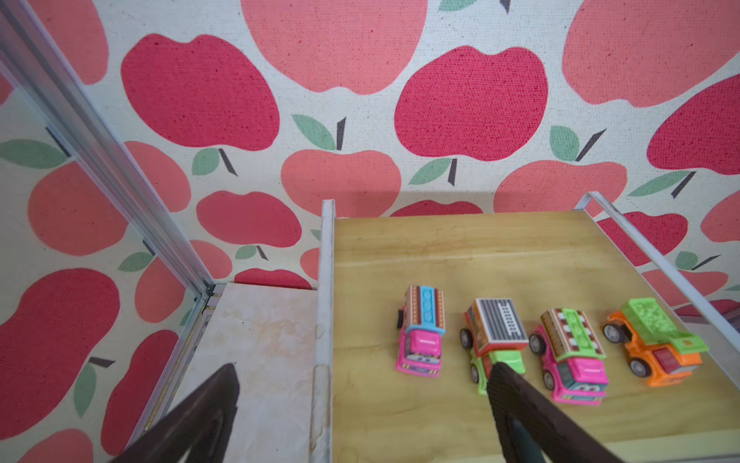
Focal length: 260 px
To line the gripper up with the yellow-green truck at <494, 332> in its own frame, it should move 8 centimeters right and 4 centimeters down.
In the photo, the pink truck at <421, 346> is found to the right of the gripper.
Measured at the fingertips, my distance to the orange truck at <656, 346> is 21 centimeters.
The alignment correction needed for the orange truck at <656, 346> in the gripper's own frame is 20 centimeters right and 6 centimeters down.
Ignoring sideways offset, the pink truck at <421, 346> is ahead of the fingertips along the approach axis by 5 centimeters.
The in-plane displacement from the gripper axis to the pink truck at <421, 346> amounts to 4 centimeters right and 5 centimeters down.
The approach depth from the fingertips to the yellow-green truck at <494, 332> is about 6 centimeters.
